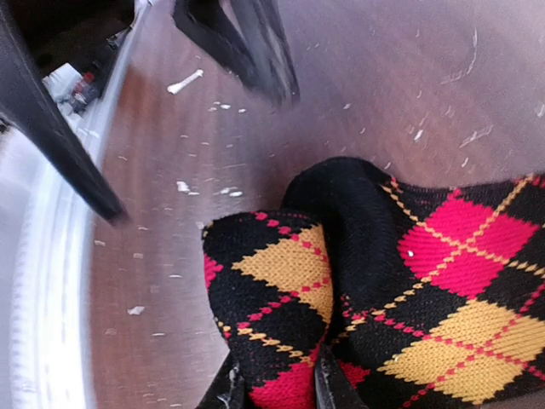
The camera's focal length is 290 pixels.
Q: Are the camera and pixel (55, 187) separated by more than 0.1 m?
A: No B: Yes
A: B
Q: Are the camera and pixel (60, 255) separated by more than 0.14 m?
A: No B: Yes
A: B
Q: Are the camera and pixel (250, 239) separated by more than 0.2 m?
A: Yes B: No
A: B
